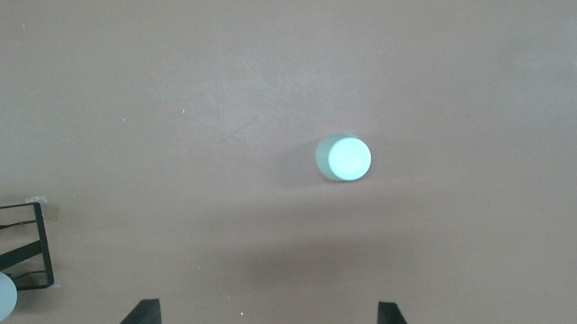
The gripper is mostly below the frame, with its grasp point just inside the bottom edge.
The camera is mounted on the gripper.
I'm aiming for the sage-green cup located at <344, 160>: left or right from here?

right

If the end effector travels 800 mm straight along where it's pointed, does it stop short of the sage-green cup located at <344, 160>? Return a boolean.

false

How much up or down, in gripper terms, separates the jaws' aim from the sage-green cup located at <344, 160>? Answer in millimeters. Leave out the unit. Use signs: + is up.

+45

